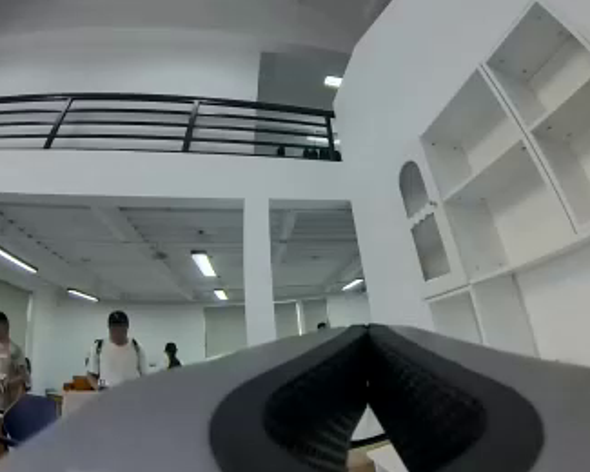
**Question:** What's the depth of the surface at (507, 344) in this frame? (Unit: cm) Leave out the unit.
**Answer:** 72.8

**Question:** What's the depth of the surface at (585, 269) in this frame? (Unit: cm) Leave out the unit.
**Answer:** 55.5

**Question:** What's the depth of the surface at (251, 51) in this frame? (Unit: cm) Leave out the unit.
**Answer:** 355.1

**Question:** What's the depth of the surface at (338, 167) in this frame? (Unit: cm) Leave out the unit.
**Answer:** 265.8

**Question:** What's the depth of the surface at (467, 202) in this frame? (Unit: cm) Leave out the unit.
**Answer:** 91.7

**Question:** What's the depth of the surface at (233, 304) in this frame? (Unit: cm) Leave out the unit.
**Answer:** 676.4

